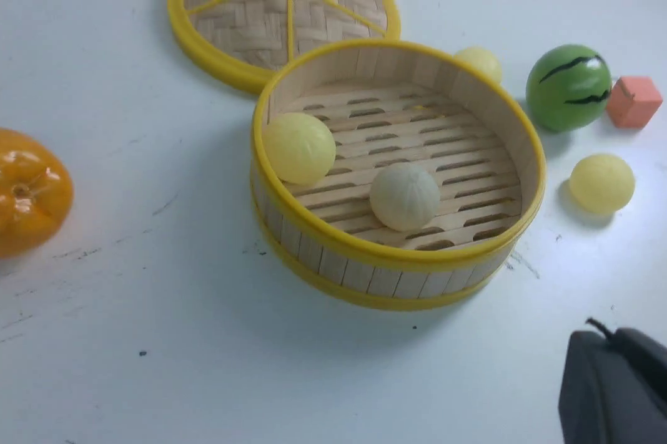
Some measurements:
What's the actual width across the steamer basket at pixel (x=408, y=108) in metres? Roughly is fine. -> 0.21 m
